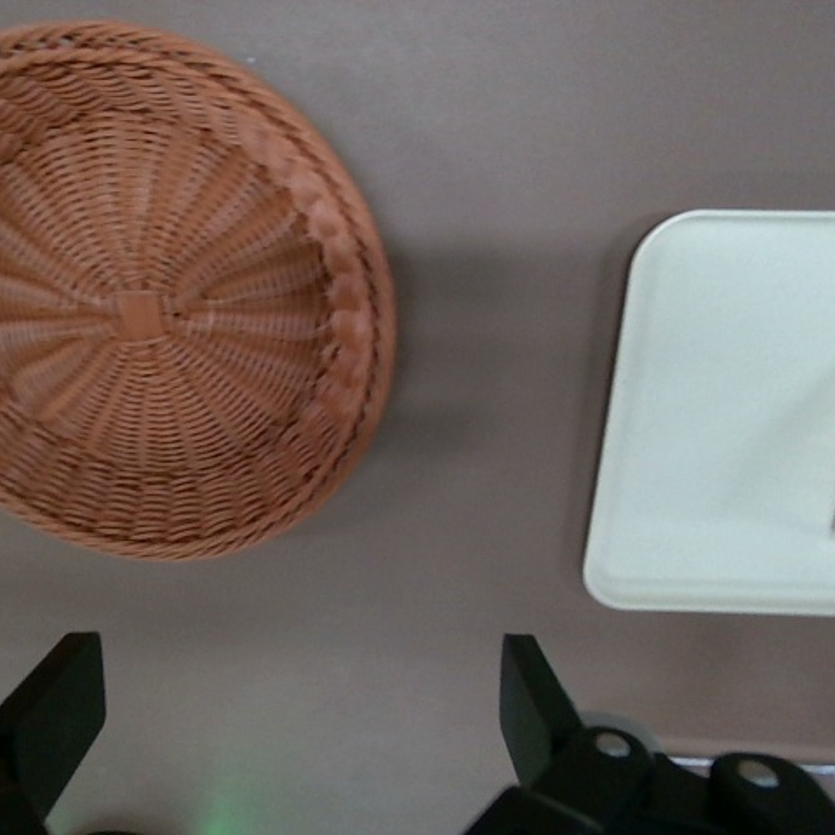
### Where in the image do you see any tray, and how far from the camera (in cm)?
(719, 400), 41cm

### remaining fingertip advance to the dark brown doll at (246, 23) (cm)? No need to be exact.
I can't answer that: there isn't a dark brown doll in the photo.

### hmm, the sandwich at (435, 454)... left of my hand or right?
The camera can't see the sandwich from here.

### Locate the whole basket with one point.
(129, 287)

